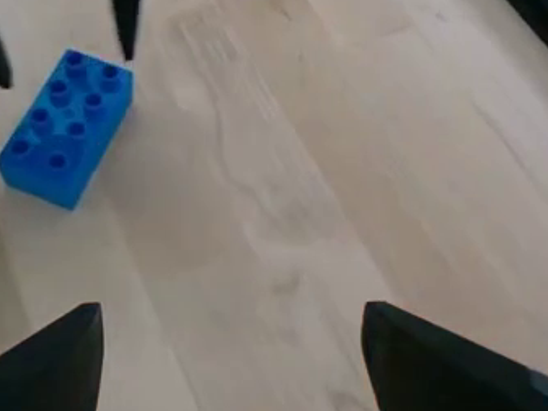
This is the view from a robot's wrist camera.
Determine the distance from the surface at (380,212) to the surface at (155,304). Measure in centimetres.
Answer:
It's about 10.6 centimetres.
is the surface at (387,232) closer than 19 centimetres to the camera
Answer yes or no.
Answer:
no
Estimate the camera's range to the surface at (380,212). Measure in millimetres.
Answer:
It's roughly 241 millimetres from the lens.
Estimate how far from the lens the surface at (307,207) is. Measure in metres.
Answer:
0.233 metres or so.
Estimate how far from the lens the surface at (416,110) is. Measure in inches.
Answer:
Around 10.7 inches.
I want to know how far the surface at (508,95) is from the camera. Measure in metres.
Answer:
Maybe 0.292 metres.
